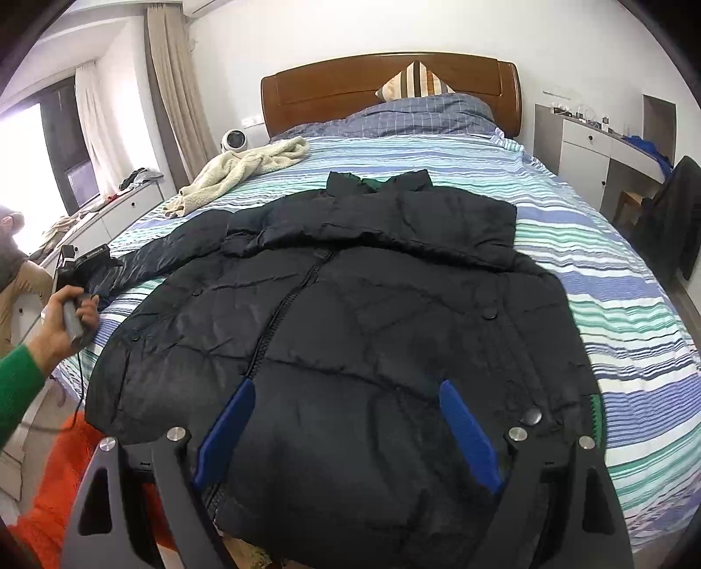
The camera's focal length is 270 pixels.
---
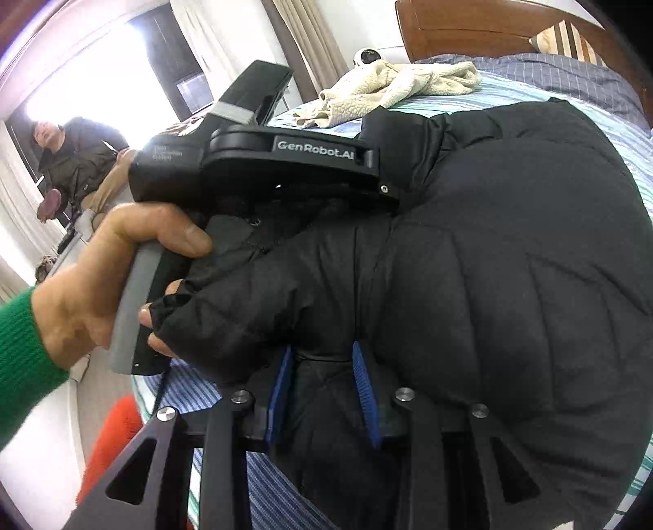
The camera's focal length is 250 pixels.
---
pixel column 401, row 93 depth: 49.6 cm.
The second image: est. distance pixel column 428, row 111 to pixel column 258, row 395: 65.8 cm.
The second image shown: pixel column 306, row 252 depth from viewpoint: 11.5 cm.
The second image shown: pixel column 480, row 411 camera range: 6.4 cm.
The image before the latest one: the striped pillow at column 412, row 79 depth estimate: 116.4 cm.
